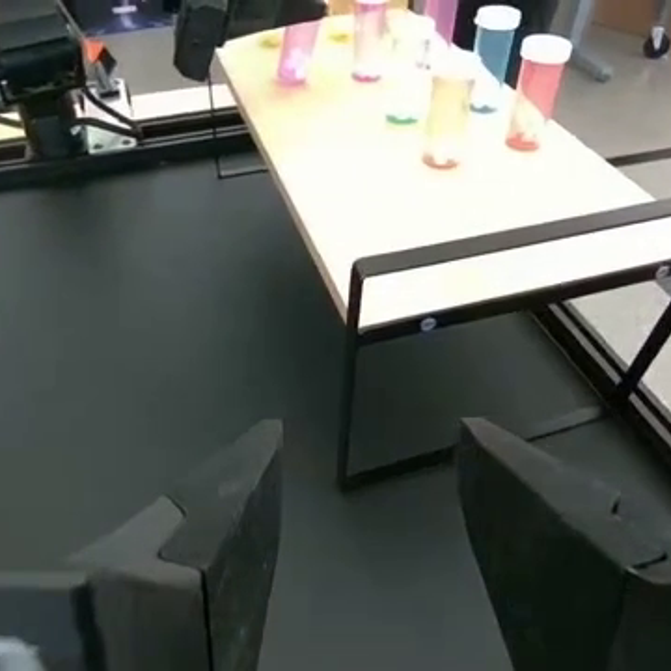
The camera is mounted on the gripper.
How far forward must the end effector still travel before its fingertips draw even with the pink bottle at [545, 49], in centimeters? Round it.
Something like 28 centimeters.
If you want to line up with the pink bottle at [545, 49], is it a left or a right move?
Confirmed: right.
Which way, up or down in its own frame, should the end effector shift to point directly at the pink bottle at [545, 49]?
Move up.
